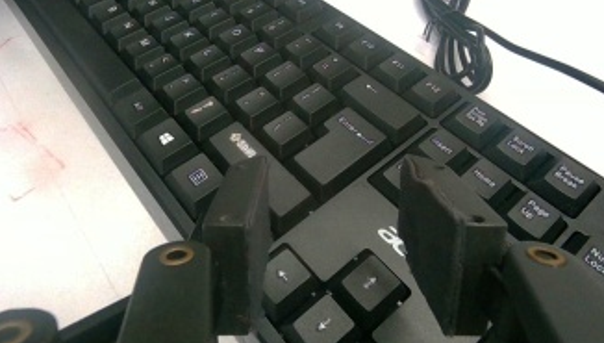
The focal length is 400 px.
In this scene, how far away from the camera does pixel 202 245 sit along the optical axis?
72mm

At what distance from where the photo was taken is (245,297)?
74mm

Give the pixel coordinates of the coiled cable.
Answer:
[453, 28]

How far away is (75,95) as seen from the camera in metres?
0.199

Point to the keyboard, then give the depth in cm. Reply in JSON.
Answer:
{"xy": [213, 36], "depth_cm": 19.6}

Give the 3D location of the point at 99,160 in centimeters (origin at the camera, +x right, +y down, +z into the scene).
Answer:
(-8.9, -0.5, 17.5)

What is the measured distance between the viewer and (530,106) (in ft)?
0.635

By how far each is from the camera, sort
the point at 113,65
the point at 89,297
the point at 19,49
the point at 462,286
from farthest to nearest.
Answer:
the point at 19,49, the point at 113,65, the point at 89,297, the point at 462,286

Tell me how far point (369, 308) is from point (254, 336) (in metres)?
0.035

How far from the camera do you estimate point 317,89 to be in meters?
0.167

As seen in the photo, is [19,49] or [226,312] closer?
[226,312]

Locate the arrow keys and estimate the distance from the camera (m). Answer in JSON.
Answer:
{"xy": [343, 282], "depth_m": 0.122}

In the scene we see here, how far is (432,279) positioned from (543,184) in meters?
0.084

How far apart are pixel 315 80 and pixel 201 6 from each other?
0.261 feet

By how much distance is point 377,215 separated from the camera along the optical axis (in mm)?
138

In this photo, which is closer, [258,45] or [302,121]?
[302,121]

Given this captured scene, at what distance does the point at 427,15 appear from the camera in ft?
0.783

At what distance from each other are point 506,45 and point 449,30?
0.046 meters

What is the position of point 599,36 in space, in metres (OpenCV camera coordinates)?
(0.170, -0.077, 0.229)

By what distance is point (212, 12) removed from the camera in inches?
7.98
